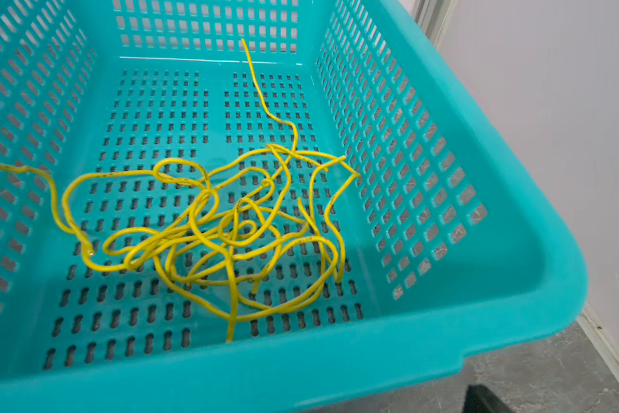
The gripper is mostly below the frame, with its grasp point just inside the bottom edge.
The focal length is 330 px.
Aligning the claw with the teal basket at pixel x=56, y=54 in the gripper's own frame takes 0.189 meters to the left and 0.080 meters up.
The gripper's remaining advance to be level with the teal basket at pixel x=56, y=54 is 0.197 meters.
